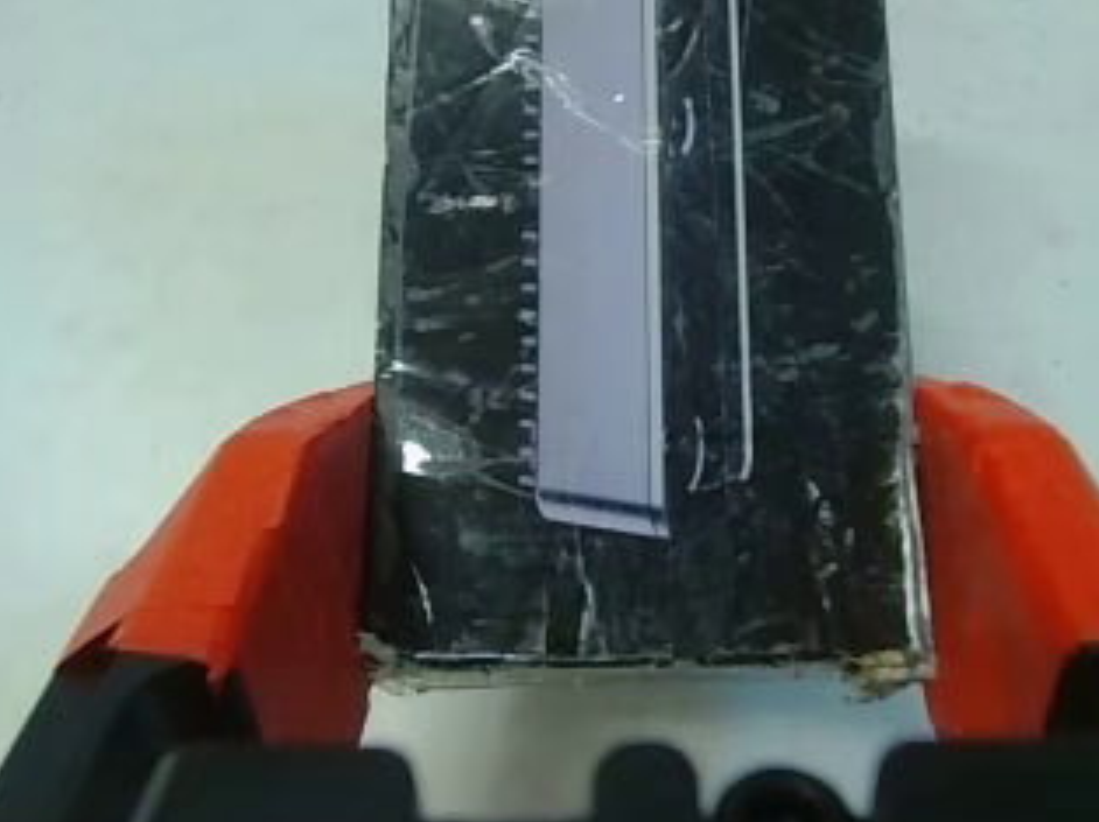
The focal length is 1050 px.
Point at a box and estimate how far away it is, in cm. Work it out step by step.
Pixel: (645, 369)
Endpoints: (386, 194), (894, 194)
Size in pixels = 894 - 386 = 508 px
Real size ~ 5.7 cm
Depth = focal length * real size / size in pixels = 1050 * 5.7 / 508 = 11.8 cm
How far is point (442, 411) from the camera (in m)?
0.113
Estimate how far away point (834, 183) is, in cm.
11.9
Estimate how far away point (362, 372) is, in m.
0.162
